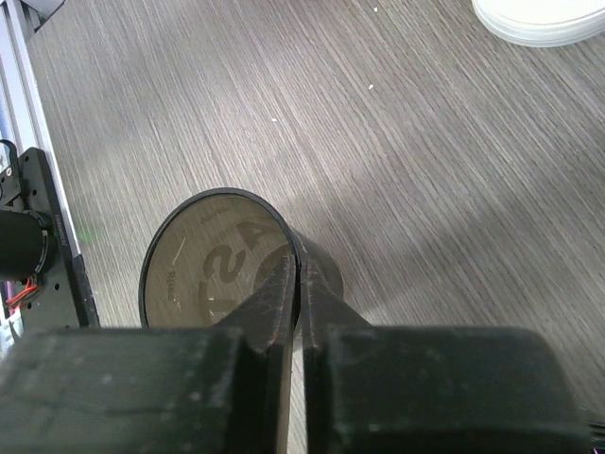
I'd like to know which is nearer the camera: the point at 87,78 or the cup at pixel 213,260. The cup at pixel 213,260
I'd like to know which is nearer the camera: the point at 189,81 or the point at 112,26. The point at 189,81
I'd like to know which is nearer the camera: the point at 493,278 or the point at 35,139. The point at 493,278
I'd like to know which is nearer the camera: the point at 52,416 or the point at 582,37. The point at 52,416
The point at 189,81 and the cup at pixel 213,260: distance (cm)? About 18.0 centimeters
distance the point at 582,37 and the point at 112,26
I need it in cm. About 38.4 centimeters
